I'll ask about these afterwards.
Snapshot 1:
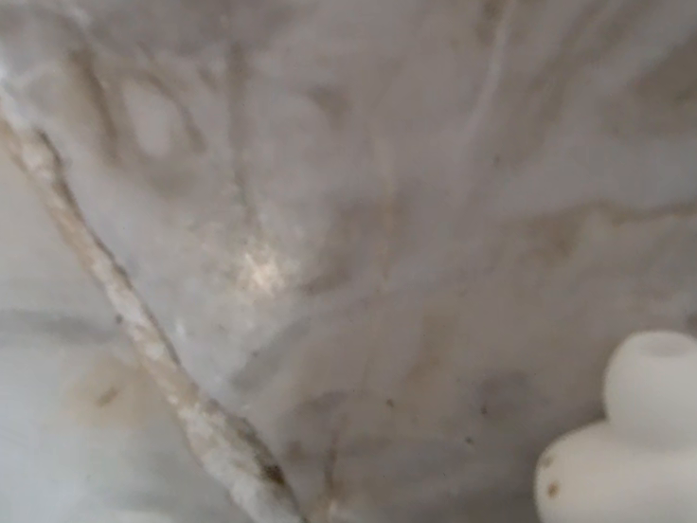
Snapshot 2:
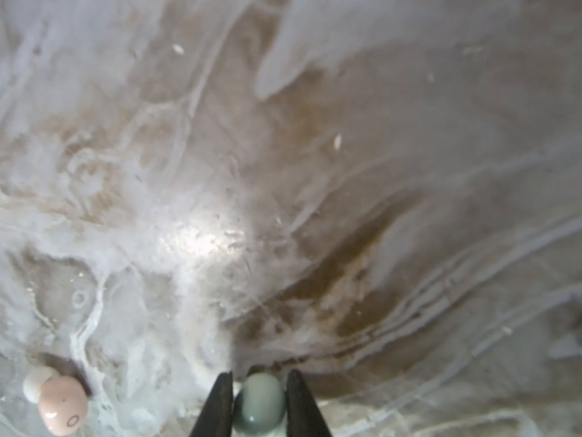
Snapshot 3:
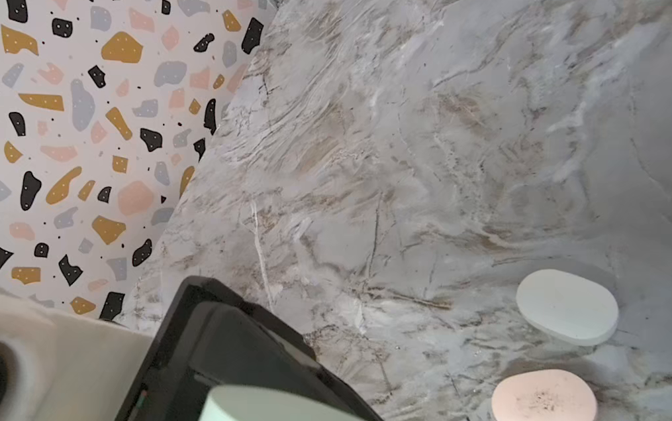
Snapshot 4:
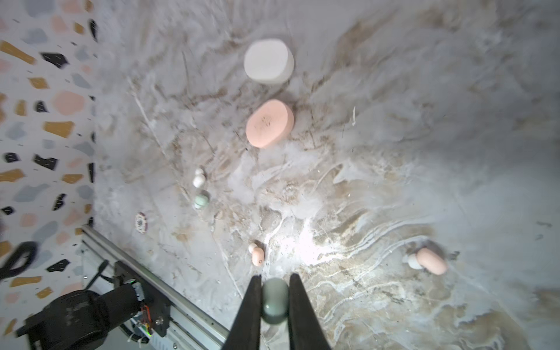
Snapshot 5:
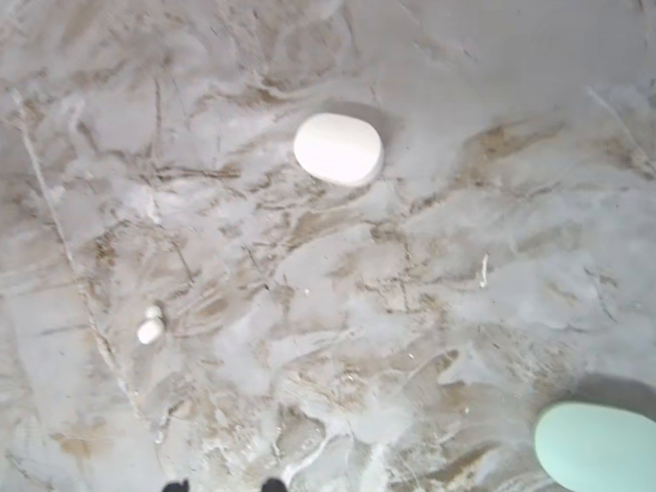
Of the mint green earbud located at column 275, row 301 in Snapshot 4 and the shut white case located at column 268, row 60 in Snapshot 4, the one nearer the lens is the mint green earbud.
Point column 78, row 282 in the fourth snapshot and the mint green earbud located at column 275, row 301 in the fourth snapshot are 81.1 cm apart.
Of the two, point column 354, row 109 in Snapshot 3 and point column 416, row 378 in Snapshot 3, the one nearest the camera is point column 416, row 378 in Snapshot 3.
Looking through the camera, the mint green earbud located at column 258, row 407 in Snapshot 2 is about 8.5 cm away.
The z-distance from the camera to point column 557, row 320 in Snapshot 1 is 7.6 cm.
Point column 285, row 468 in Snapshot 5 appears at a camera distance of 34.4 cm.
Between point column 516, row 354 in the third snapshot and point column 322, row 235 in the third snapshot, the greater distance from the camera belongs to point column 322, row 235 in the third snapshot.
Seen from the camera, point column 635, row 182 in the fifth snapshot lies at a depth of 32.3 cm.
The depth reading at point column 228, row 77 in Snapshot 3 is 78.0 cm.
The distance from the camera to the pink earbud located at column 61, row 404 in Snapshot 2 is 10.2 cm.
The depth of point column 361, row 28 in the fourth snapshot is 19.6 cm.
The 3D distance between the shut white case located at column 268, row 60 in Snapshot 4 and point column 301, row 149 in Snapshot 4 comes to 10.0 cm.
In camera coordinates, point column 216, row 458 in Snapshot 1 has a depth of 9.3 cm.
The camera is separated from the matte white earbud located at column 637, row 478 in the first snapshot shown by 6.9 cm.
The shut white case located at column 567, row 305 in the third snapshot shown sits 34.4 cm from the camera.
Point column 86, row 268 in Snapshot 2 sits 8.9 cm from the camera.
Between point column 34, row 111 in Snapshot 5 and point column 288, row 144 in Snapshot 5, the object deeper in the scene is point column 34, row 111 in Snapshot 5.
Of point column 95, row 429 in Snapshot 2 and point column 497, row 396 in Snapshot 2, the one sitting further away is point column 95, row 429 in Snapshot 2.
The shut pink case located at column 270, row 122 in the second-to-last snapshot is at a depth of 22.1 cm.
